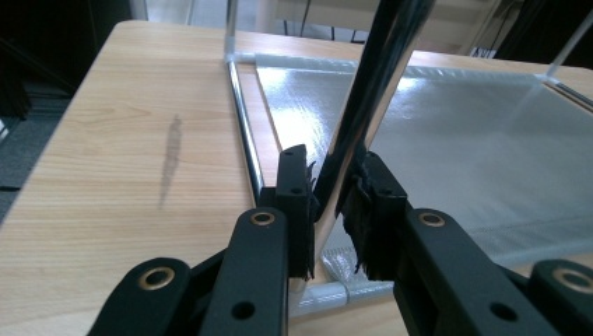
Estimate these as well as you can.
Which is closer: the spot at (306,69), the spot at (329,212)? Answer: The spot at (329,212).
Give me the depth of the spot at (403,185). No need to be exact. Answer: 22 centimetres.
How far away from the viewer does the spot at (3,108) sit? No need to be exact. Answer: 108 centimetres.
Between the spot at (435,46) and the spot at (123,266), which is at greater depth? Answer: The spot at (435,46).
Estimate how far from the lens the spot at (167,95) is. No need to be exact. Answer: 25 centimetres.
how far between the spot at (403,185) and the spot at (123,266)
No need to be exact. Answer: 18 centimetres.
